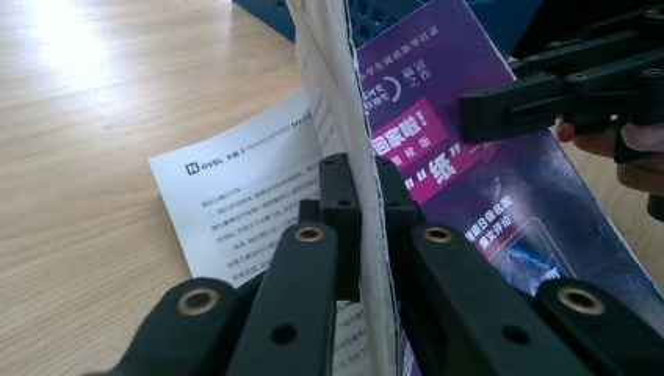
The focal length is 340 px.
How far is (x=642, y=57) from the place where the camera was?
0.460 feet

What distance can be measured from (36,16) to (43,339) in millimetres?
297

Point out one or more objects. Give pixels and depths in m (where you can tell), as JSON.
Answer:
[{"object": "loose white printed page", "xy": [235, 204], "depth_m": 0.192}, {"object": "cream page block", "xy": [359, 177]}]

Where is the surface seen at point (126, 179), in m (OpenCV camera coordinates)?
(-0.120, -0.005, 0.197)

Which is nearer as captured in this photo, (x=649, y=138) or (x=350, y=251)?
(x=350, y=251)

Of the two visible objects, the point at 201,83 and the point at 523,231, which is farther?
the point at 201,83

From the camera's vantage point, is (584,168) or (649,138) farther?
(584,168)

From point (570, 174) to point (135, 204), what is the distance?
0.739 feet

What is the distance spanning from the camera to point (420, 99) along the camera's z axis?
0.563 ft

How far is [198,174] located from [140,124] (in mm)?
72

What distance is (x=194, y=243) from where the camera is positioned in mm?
176

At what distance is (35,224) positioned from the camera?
0.549 ft

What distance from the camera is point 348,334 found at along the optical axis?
0.16m

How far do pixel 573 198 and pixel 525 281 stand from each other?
46 millimetres

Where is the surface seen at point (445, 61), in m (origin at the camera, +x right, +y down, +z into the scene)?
(0.057, -0.064, 0.170)

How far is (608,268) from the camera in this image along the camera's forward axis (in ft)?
0.51

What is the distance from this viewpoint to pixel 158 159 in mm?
196

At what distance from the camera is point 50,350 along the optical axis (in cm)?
13.4
